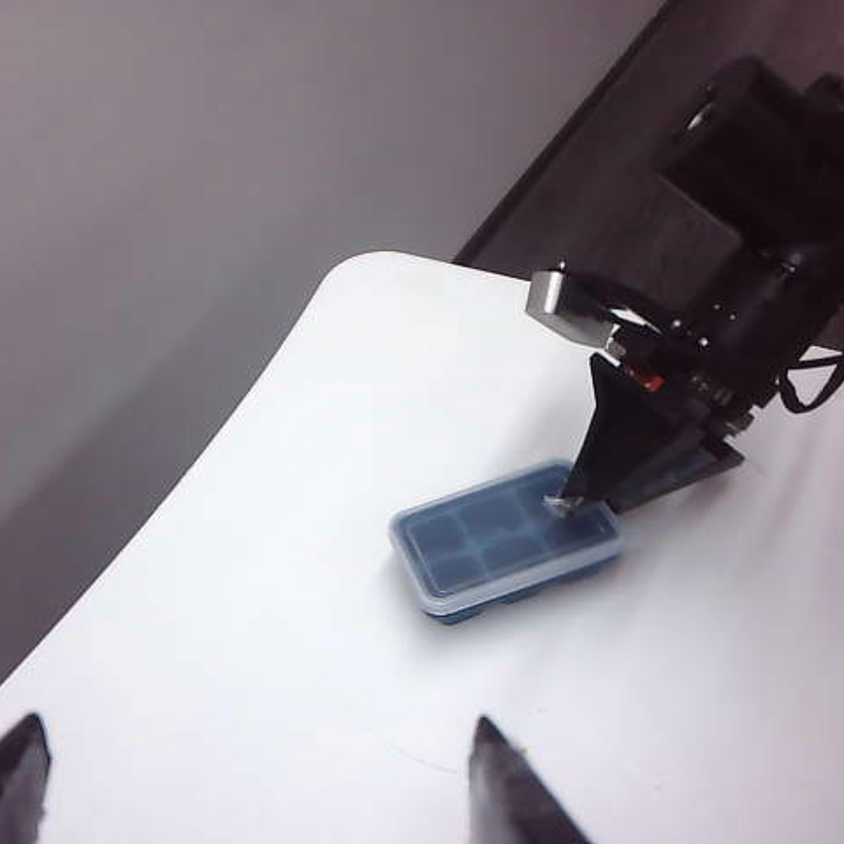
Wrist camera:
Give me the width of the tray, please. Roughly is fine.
6cm.
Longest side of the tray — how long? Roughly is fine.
10cm.
